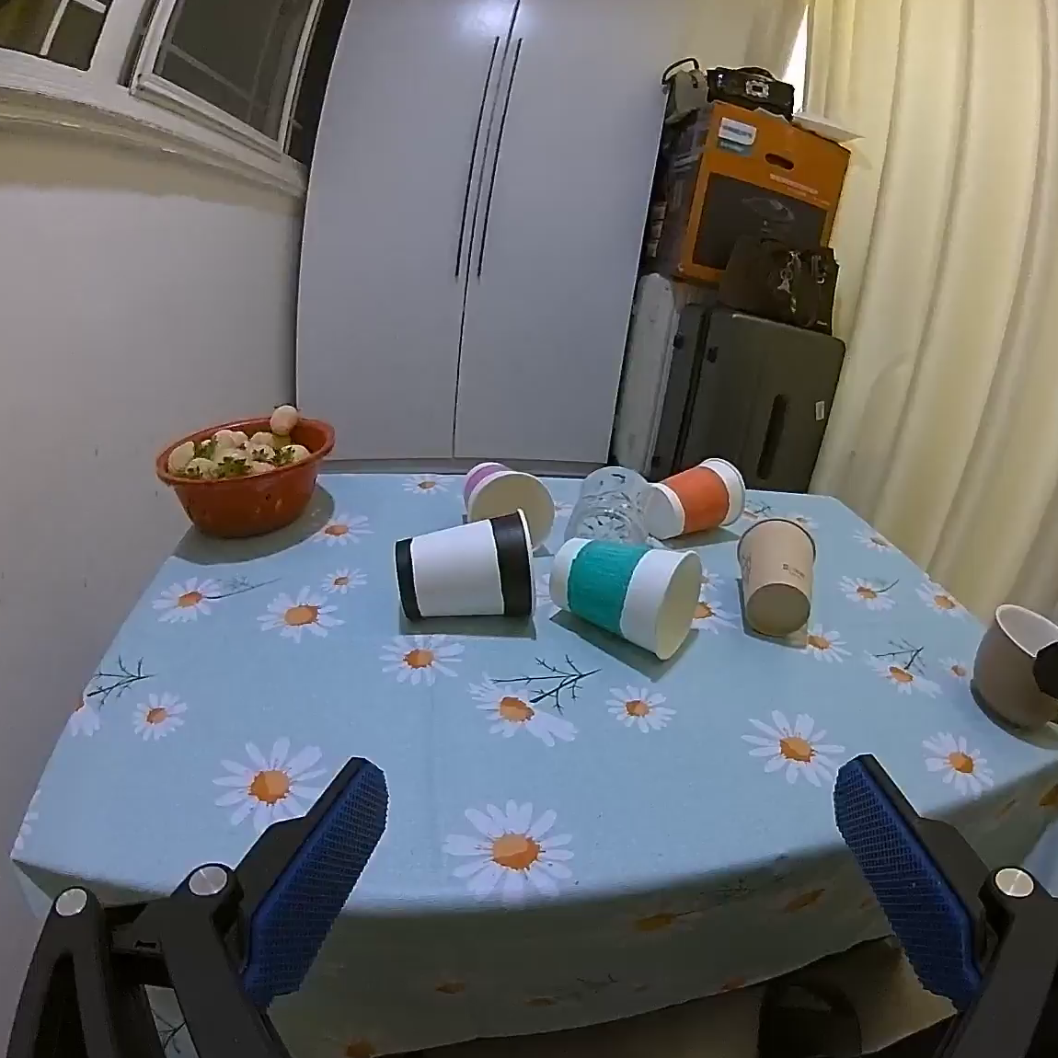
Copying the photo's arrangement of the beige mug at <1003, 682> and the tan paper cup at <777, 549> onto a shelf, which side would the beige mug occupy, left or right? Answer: right
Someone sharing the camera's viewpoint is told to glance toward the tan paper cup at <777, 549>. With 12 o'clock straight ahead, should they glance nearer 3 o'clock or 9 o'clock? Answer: 3 o'clock
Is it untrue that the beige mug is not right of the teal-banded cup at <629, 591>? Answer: yes
